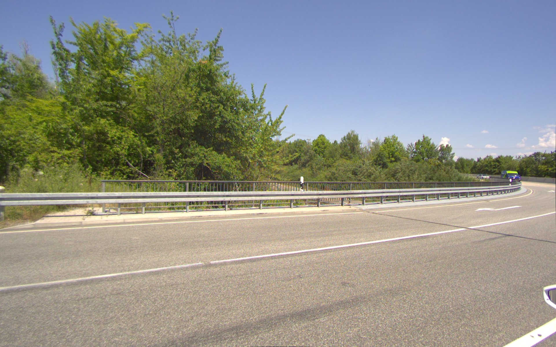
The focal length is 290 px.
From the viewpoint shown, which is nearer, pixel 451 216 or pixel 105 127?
pixel 451 216

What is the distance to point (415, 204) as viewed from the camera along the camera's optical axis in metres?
14.3

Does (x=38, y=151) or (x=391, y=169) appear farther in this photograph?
(x=391, y=169)

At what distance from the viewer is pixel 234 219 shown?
879 centimetres

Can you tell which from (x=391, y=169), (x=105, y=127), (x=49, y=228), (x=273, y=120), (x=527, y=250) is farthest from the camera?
(x=391, y=169)

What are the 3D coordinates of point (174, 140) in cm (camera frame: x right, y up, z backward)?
(-560, 177, -1517)

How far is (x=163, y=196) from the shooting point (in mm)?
9074

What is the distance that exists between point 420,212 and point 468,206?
13.8ft

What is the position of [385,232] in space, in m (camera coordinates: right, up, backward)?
(2.81, -1.44, -7.56)

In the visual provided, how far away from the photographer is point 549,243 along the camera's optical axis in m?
6.61

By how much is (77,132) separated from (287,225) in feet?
37.6

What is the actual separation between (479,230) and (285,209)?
600 centimetres

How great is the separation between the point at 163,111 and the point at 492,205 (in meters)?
17.8

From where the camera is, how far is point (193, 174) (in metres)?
16.2

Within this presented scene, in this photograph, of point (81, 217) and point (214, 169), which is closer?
point (81, 217)

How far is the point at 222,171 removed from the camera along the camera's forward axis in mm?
15090

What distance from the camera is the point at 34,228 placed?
6760 mm

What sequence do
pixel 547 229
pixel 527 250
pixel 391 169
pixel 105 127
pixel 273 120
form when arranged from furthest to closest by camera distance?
pixel 391 169 > pixel 273 120 > pixel 105 127 > pixel 547 229 > pixel 527 250

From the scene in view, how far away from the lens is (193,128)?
16257 millimetres

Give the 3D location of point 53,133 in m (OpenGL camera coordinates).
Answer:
(-10.52, 1.89, -13.21)

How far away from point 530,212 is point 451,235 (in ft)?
26.1

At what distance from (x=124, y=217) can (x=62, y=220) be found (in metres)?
1.43

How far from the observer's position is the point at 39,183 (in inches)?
331
